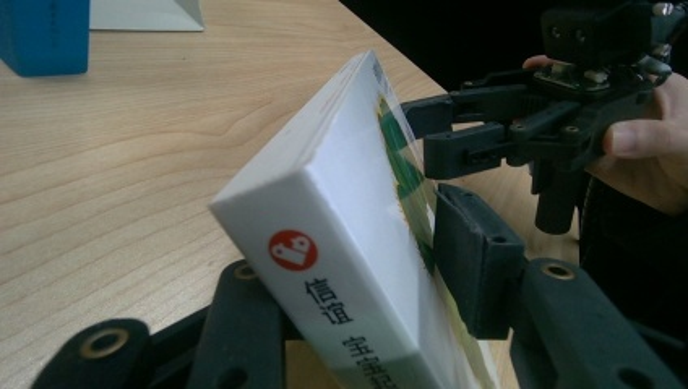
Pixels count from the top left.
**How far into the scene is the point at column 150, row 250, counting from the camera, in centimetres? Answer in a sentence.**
Relative to the camera, the point at column 150, row 250 sits at a depth of 13.6 centimetres.

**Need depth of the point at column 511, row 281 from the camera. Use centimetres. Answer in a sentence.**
The depth of the point at column 511, row 281 is 7.3 centimetres.

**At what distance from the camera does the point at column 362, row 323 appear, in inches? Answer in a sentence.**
From the viewpoint of this photo, the point at column 362, row 323 is 2.4 inches away.

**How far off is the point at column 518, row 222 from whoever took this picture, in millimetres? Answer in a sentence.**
The point at column 518, row 222 lies at roughly 312 millimetres from the camera.

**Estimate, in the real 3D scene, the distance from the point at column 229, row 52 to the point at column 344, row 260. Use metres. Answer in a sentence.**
In the real scene, the point at column 229, row 52 and the point at column 344, row 260 are separated by 0.247 metres, point to point.

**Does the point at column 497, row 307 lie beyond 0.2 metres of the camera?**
no

